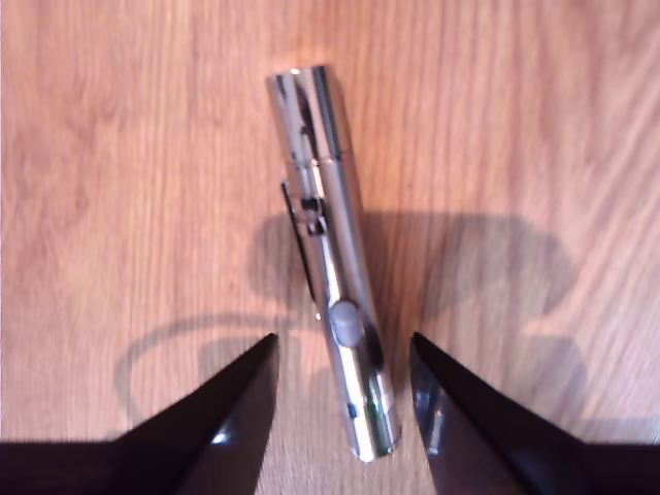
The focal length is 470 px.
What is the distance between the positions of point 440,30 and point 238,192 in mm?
68

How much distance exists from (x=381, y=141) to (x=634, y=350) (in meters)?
0.11

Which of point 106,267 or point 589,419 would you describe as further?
point 589,419

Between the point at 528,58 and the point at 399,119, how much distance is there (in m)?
0.04

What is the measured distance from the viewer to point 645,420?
0.16 m

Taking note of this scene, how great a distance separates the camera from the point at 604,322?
0.490 feet

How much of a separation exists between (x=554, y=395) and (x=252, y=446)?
0.10 m

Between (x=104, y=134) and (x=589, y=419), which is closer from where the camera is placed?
(x=104, y=134)

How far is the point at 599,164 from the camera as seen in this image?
134 millimetres

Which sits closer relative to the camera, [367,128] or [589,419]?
[367,128]

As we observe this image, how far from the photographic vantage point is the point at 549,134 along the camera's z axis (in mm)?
131

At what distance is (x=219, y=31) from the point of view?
11.8 centimetres

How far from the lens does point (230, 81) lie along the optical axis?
121 millimetres

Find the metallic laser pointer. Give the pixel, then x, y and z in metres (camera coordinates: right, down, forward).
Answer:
(330, 259), at (-0.001, 0.003, 0.120)

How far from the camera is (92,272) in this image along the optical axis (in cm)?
13.3

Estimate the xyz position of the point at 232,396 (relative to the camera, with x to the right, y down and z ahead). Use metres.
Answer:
(-0.021, 0.030, 0.094)

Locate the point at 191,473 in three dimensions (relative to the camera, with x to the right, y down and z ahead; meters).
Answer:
(-0.023, 0.036, 0.074)

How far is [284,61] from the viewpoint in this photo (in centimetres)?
12.1
